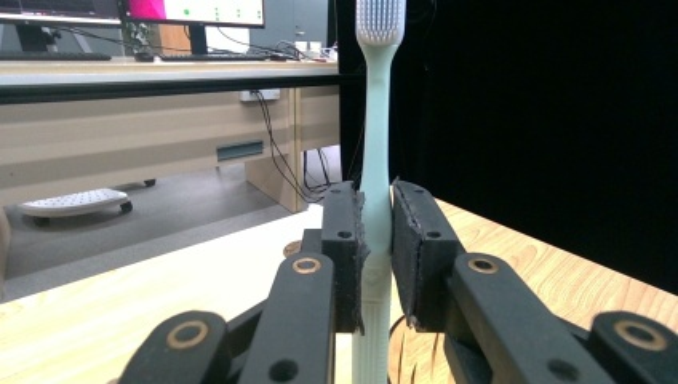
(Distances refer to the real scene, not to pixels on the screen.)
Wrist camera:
[request] The spot at pixel [456, 98] is how far from the spot at pixel [155, 213]?
[reply] 5.0 ft.
[request] Distance from camera: which is greater, the spot at pixel [149, 132] or the spot at pixel [155, 213]?
[reply] The spot at pixel [155, 213].
[request] Compare the spot at pixel [374, 279] with the spot at pixel [421, 124]: which one is closer to the camera?
[reply] The spot at pixel [374, 279].
[request] how far between the spot at pixel [565, 344] and the spot at pixel [544, 181]
[reply] 3.9 ft.
[request] How far off is the spot at pixel [456, 98] from whoever took this picture?
[reply] 4.2 ft.
